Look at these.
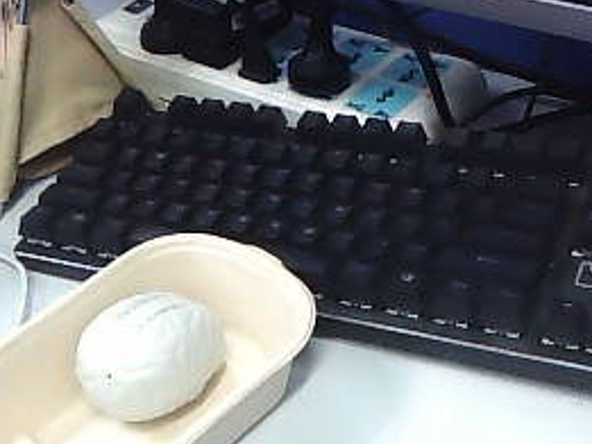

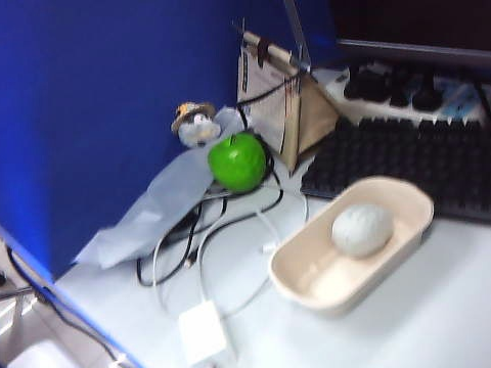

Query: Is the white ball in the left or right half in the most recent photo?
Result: right
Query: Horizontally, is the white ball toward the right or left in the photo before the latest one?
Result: left
